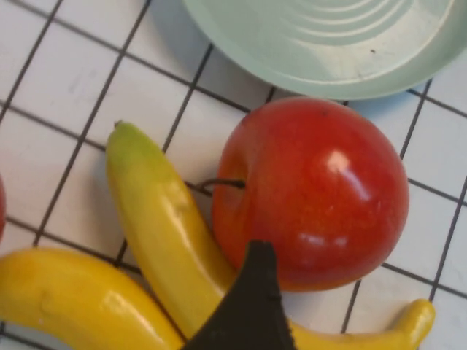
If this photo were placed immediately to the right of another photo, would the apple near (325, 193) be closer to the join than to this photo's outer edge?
no
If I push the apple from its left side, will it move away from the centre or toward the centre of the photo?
away from the centre
